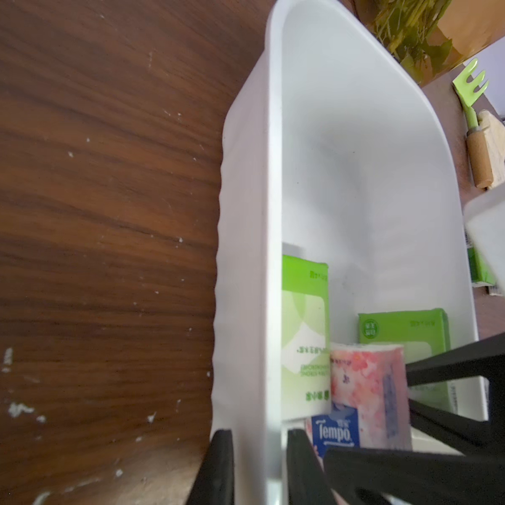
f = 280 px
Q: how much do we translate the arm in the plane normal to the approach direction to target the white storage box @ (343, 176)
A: Right 0.061m, up 0.051m.
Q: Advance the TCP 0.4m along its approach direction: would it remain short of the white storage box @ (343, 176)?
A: No.
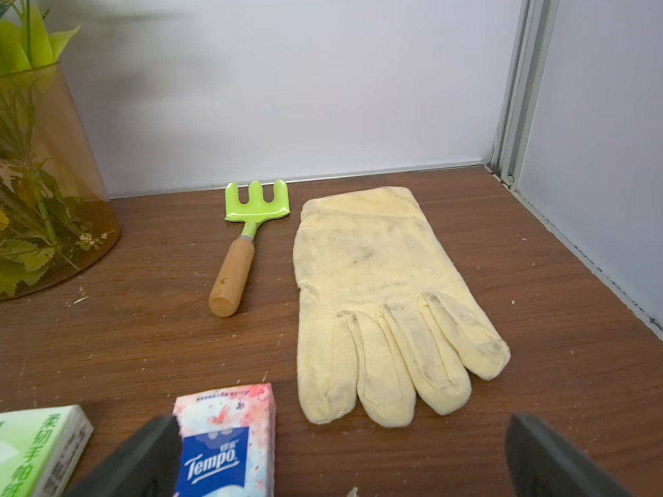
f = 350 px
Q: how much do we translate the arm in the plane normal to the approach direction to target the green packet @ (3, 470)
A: Left 0.169m, down 0.091m.
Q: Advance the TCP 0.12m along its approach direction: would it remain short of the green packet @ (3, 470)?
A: No.
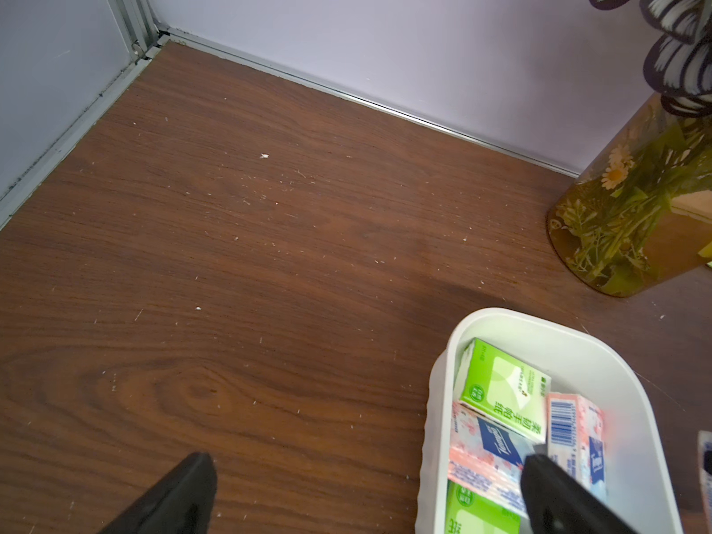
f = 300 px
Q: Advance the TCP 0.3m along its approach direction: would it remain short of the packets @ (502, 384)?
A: No.
